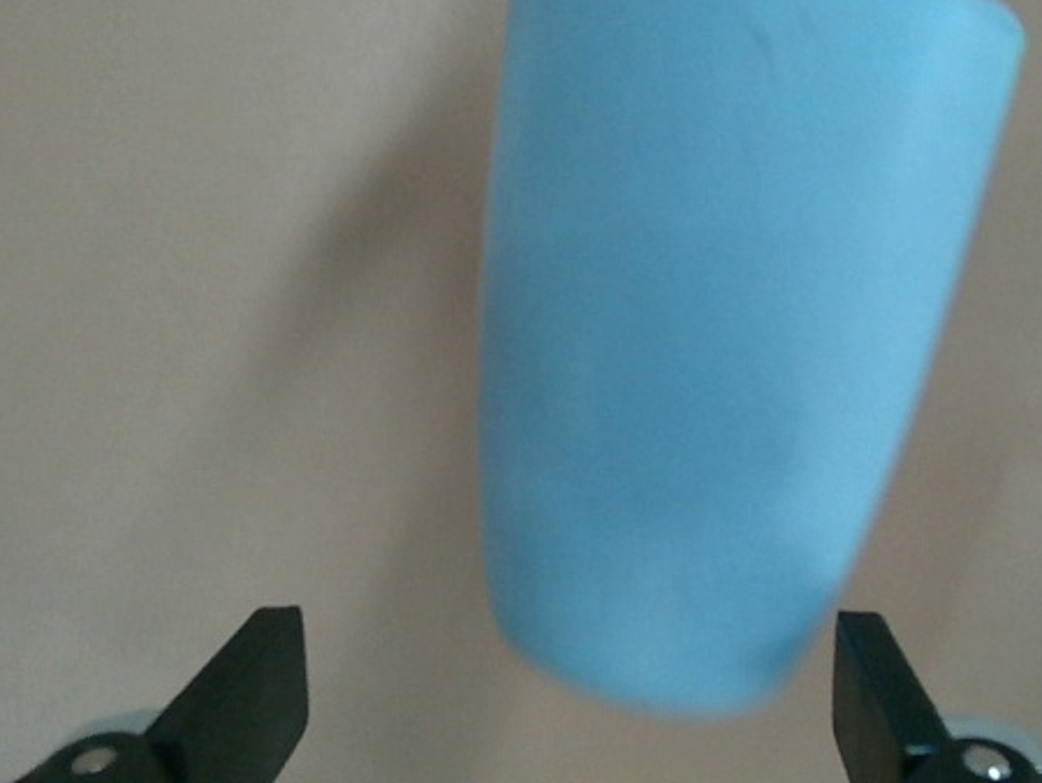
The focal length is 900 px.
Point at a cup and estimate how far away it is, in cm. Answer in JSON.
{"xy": [721, 293], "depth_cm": 19.6}
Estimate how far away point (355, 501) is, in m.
0.481
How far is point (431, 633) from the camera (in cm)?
48.7
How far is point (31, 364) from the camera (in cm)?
44.2
